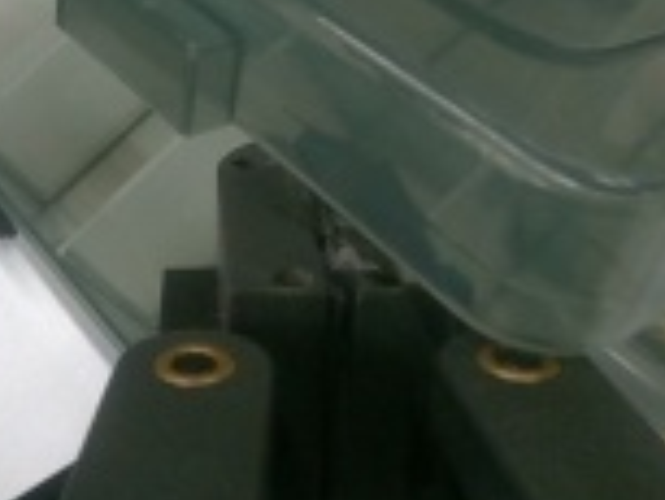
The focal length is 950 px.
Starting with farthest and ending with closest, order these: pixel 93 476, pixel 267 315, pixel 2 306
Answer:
pixel 2 306
pixel 267 315
pixel 93 476

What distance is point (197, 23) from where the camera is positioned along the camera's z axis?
0.09 m

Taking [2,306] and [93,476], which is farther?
[2,306]

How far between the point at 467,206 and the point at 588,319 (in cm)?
1.3

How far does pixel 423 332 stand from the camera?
85 mm

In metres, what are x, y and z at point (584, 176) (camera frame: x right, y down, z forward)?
(0.018, -0.005, 0.071)

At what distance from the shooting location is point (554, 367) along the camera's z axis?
79mm

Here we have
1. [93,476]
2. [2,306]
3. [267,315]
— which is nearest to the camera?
[93,476]

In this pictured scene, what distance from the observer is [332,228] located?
0.311ft

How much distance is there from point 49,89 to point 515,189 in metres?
0.16

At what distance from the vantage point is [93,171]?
0.751ft

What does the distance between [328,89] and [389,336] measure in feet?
0.07

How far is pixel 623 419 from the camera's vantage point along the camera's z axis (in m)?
0.07

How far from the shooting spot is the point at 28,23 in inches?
9.74

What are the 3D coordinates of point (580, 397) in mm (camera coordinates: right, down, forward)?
(19, 11, 75)

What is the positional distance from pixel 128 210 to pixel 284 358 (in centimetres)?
9.7

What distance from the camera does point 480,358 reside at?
0.08m

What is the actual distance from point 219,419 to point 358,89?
3.0 centimetres

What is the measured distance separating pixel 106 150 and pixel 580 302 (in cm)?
17.4

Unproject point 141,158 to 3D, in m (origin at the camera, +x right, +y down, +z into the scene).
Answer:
(-0.047, -0.022, 0.227)

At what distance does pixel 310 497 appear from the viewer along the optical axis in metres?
0.09

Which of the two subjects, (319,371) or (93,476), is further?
(319,371)

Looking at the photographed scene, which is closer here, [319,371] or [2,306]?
[319,371]
